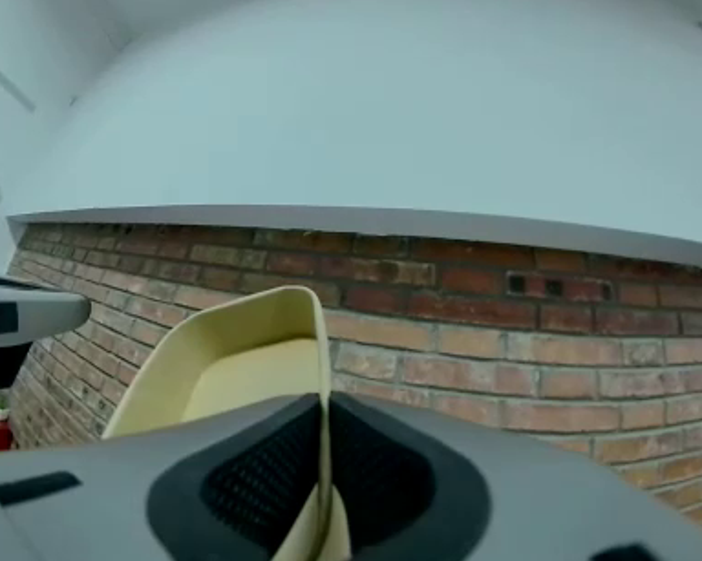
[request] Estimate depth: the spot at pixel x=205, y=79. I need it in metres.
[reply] 0.678 metres
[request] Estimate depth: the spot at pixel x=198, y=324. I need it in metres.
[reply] 0.170 metres
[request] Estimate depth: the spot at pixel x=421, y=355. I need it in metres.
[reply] 0.463 metres
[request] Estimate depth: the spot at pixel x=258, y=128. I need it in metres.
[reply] 0.526 metres
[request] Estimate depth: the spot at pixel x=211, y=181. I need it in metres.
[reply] 0.498 metres
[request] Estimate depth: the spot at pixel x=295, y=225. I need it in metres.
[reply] 0.517 metres
